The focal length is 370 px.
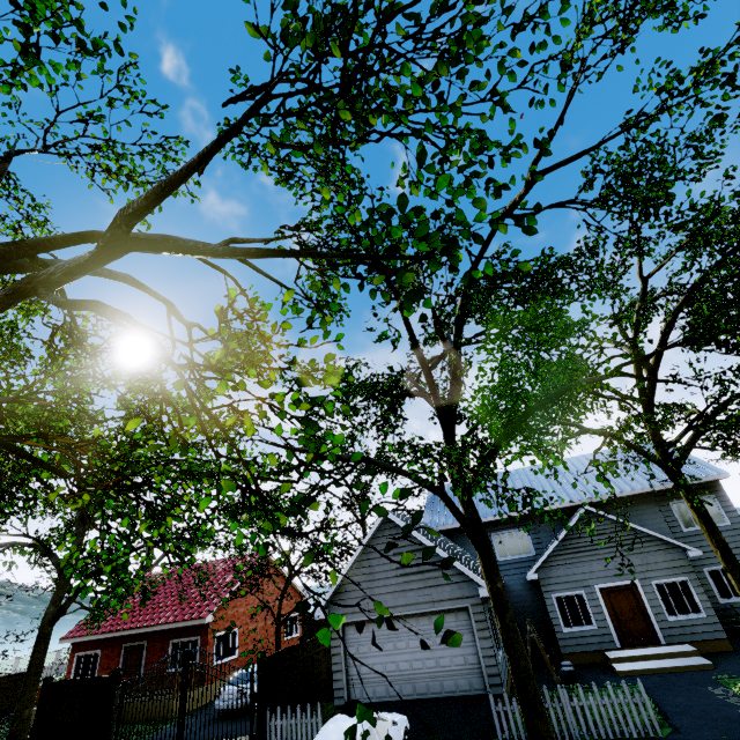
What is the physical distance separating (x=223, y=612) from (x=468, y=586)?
15.4 metres

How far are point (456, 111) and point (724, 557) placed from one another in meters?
15.5

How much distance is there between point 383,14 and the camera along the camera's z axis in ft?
11.2

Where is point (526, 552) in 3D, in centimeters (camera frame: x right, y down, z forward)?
(850, 988, 2008)

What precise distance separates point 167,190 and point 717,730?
15749mm

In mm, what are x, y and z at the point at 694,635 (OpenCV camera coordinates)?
(12696, 10388, 14484)

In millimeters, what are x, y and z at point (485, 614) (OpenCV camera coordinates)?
(4032, 8572, 12969)

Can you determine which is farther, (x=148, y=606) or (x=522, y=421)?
(x=148, y=606)

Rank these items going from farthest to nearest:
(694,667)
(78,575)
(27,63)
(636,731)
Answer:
(694,667) → (636,731) → (78,575) → (27,63)

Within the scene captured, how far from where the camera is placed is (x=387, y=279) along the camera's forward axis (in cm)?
976

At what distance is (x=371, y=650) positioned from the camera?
45.3ft

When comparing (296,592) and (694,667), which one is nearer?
(694,667)

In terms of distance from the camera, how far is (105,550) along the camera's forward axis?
5785 millimetres

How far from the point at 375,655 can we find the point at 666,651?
11.0 metres

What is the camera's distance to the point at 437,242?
101 inches

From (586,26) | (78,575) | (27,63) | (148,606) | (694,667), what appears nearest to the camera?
(27,63)

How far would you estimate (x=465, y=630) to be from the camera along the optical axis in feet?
42.9

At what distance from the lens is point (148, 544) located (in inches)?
239

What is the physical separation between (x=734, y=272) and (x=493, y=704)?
13583mm

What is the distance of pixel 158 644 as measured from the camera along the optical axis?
20.5 metres

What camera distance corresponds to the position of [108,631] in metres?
21.1

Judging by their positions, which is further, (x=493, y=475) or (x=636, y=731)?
(x=636, y=731)

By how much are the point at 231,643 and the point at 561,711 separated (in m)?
17.8
